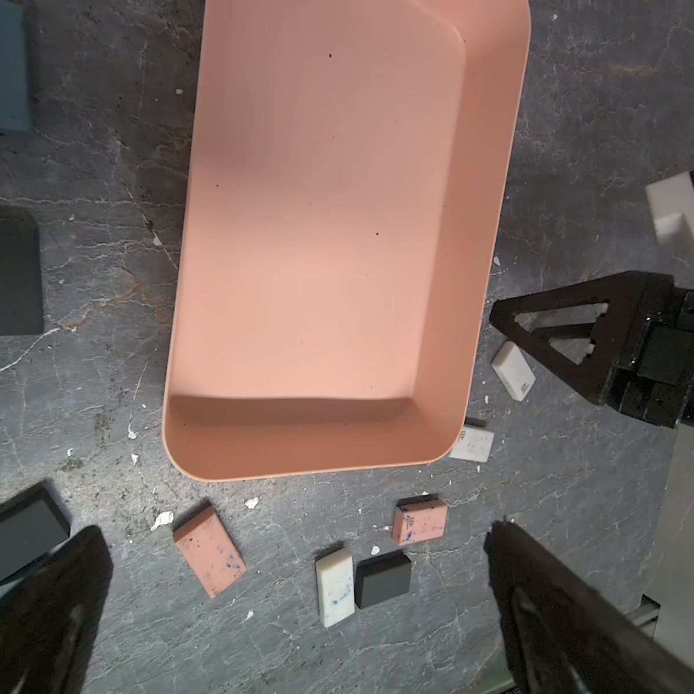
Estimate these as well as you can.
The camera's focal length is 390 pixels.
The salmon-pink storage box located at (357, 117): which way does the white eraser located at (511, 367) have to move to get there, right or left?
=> left
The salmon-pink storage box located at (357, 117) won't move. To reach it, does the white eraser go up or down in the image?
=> up
